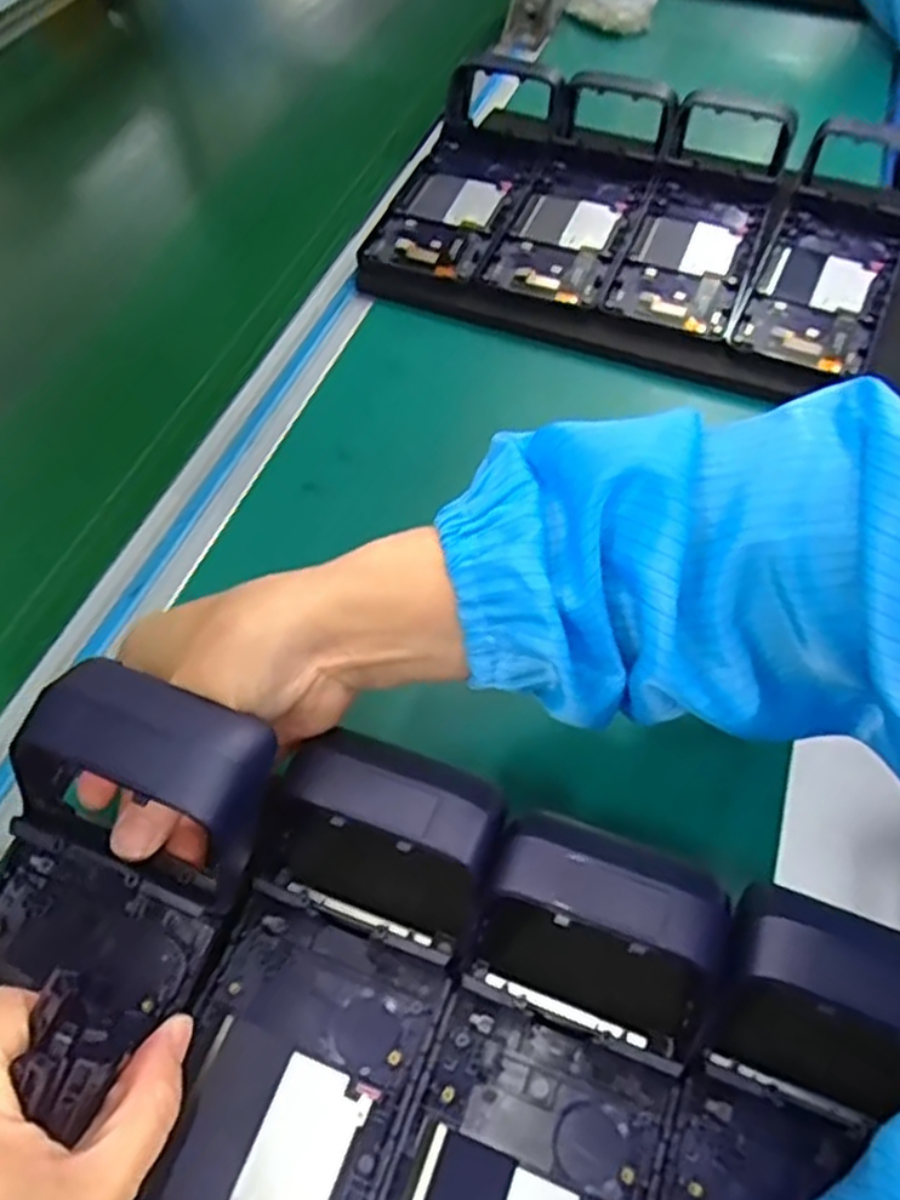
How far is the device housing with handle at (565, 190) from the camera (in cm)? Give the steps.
Endpoints: (623, 76), (540, 299)
True size ≈ 15.9 cm
Apparent size = √((623 - 540)² + (299 - 76)²) = 238 px
Focal length ≈ 870 px
Depth = focal length × true size / apparent size = 870 × 15.9 / 238 = 58.1 cm
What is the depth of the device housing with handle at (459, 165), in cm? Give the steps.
Endpoints: (515, 58), (390, 295)
True size ≈ 18.6 cm
Apparent size = √((515 - 390)² + (295 - 58)²) = 268 px
Depth = focal length × true size / apparent size = 870 × 18.6 / 268 = 60.4 cm
